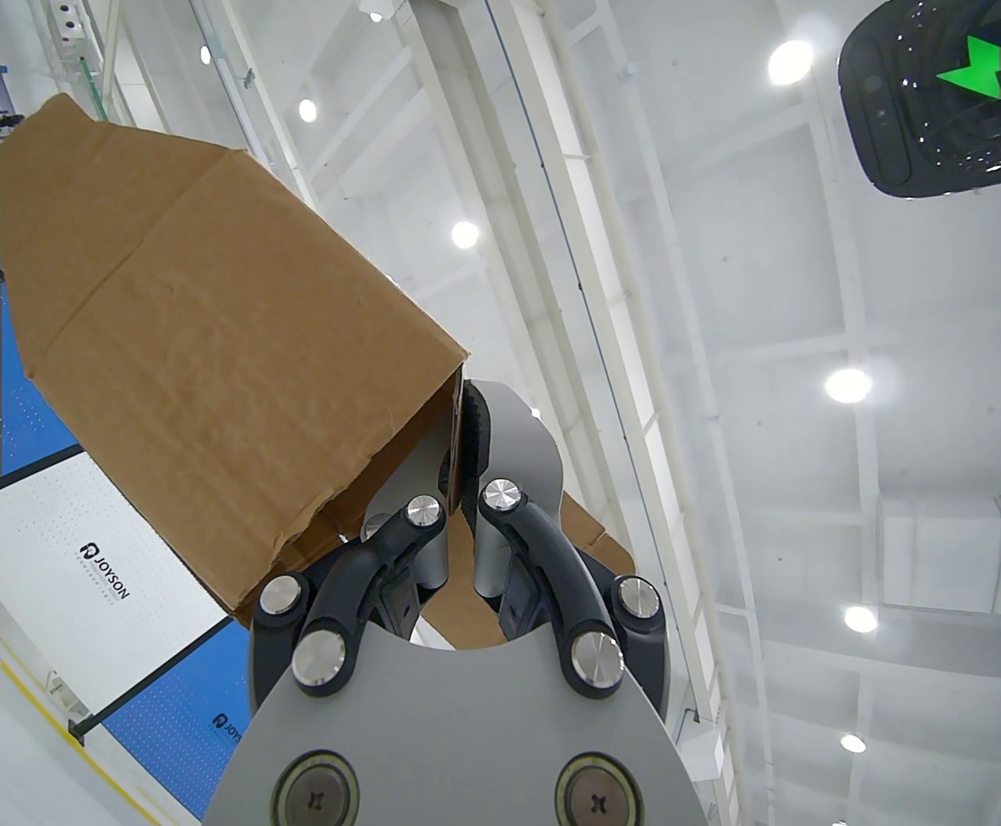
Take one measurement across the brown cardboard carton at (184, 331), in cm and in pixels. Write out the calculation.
Real size ~ 8.1 cm
Edge pixels: (80, 442), (304, 205)
Size in the image = sqrt((304 - 80)**2 + (442 - 205)**2) = 326 px
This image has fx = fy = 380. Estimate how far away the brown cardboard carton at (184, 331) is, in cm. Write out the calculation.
Distance = focal length * real size / size in the image = 380 * 8.1 / 326 = 9.4 cm
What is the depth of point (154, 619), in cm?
220.8
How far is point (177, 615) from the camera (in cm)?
228.0
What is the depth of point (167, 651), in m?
2.237
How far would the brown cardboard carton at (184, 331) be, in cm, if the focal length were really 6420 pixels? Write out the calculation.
Distance = focal length * real size / size in the image = 6420 * 8.1 / 326 = 159.5 cm
